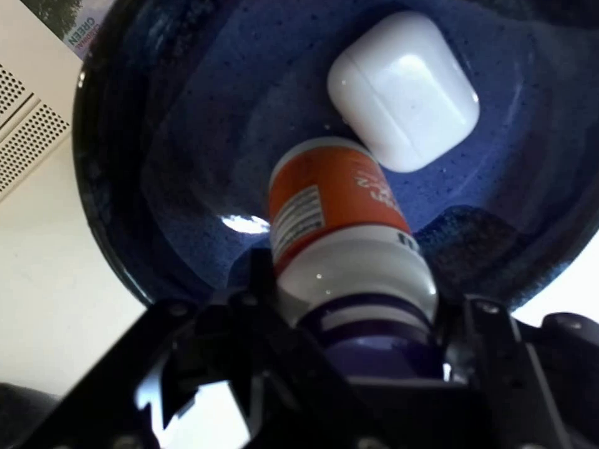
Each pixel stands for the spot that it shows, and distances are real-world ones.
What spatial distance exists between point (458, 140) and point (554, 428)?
0.13 metres

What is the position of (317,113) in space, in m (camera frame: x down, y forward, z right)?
(-0.047, 0.194, 0.007)

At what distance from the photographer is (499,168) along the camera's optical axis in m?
0.20

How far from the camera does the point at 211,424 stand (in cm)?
34.0

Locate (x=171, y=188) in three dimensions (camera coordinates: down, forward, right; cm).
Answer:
(-1.5, 19.0, -5.4)

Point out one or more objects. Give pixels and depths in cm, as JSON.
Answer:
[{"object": "orange-and-white container", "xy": [356, 259], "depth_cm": 14.1}, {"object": "white case", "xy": [405, 93], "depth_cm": 17.7}]

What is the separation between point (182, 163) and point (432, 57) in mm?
105

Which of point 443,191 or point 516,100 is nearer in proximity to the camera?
point 516,100

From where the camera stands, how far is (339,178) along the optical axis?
17.1 centimetres

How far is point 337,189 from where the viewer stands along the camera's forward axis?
0.17 meters

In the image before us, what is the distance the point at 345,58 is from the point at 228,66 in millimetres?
44

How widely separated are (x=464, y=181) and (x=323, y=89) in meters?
0.08

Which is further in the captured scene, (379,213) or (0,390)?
(0,390)

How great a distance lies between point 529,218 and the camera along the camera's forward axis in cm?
20.0

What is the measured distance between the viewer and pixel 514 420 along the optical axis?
79mm

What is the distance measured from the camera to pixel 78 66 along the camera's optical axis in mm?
345

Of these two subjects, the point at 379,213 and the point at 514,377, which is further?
the point at 379,213

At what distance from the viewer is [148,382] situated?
8.9 cm
